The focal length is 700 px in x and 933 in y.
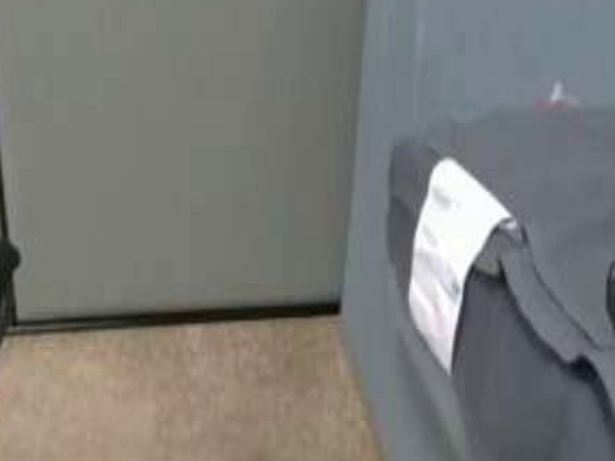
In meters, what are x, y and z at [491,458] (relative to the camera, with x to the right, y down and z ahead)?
(0.100, 0.094, 0.381)

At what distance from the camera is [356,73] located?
80.0 centimetres

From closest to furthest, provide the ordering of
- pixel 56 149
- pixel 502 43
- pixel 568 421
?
pixel 568 421 → pixel 502 43 → pixel 56 149

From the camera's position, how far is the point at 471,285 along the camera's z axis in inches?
16.05

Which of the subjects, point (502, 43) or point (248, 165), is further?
point (248, 165)

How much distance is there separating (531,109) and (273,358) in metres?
0.383

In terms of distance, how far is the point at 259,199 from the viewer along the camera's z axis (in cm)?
82.9

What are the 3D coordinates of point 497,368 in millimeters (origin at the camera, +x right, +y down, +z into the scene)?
(101, 56, 377)

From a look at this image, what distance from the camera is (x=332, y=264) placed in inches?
34.54

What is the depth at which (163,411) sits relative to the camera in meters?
0.739

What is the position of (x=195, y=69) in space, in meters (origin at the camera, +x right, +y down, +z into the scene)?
(-0.123, -0.130, 0.763)

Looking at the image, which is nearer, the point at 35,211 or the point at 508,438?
the point at 508,438

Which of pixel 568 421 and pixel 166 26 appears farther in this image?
pixel 166 26

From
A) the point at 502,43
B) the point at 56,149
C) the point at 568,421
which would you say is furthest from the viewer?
the point at 56,149

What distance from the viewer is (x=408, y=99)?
2.074 feet

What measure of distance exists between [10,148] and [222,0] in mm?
260

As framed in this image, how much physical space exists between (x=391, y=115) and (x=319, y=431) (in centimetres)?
25.8

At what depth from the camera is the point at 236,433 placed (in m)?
0.722

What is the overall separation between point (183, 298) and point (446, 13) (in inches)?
16.30

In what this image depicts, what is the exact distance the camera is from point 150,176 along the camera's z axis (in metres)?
0.792

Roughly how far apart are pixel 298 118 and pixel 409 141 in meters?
0.293

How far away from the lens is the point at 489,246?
1.320 ft

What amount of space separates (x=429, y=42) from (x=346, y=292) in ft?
0.910
